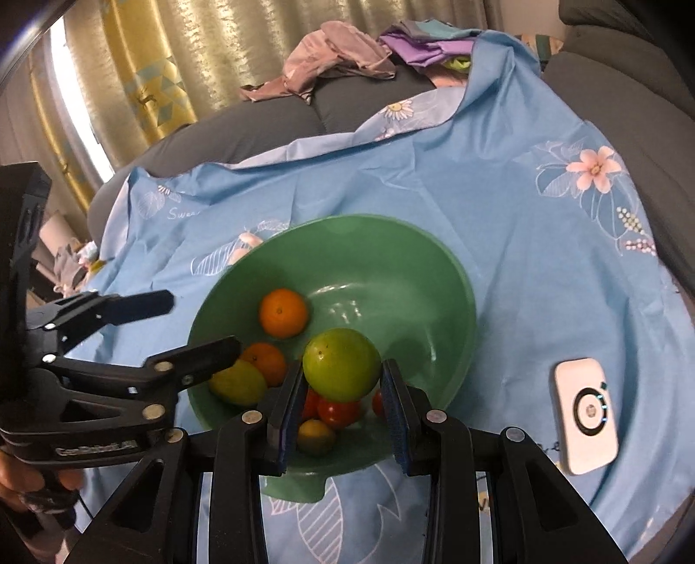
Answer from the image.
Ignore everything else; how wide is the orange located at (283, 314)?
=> Roughly 46 mm
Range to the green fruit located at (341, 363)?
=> Roughly 100 mm
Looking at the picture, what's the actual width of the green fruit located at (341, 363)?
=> Roughly 32 mm
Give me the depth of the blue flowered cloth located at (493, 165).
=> Roughly 408 mm
